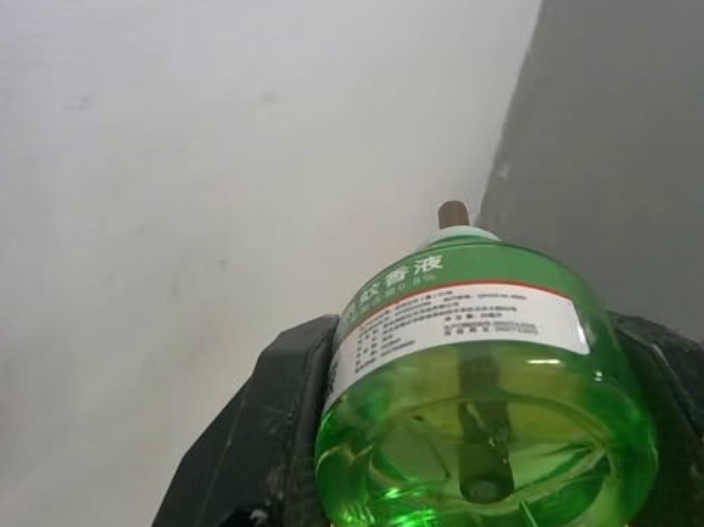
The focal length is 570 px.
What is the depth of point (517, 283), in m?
0.072
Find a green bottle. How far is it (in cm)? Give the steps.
Pixel: (486, 447)
Edges: (337, 332), (637, 510)
Apparent size = √((637 − 337)² + (510 − 332)²) = 349 px
Actual size ≈ 4.6 cm
Depth = focal length × actual size / apparent size = 570 × 4.6 / 349 = 7.5 cm
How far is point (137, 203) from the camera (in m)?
0.199
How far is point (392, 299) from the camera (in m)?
0.076
